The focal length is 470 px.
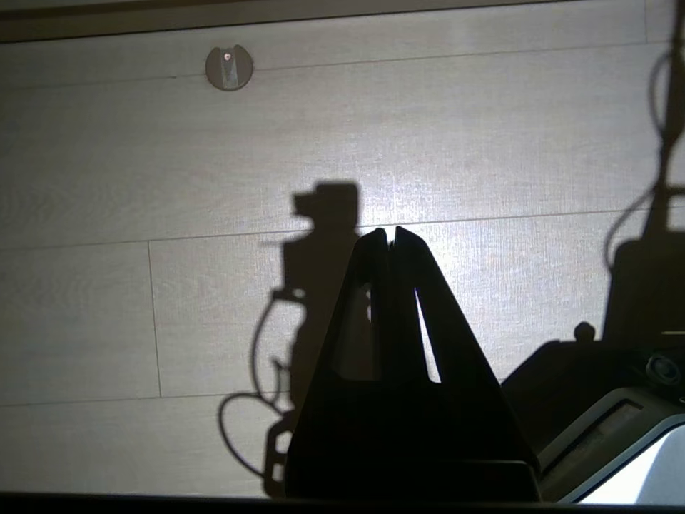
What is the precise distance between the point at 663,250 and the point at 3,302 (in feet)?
2.70

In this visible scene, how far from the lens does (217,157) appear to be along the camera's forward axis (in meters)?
0.57

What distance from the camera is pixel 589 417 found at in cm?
38.6

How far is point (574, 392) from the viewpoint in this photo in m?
0.56

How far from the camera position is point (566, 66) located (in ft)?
1.79

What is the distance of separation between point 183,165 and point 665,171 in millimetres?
581

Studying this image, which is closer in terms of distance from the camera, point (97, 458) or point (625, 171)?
point (625, 171)

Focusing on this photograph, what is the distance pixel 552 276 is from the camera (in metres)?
0.56

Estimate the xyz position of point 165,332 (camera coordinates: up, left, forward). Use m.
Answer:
(-0.094, 0.220, 0.582)

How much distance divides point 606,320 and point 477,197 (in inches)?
8.62

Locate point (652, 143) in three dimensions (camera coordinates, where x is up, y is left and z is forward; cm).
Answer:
(13.5, -37.0, 54.7)

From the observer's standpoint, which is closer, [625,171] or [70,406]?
[625,171]

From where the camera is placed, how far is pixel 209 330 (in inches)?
22.79

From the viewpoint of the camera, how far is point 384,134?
55.9 centimetres

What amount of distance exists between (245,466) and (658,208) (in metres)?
0.60

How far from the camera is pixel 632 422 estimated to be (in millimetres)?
342
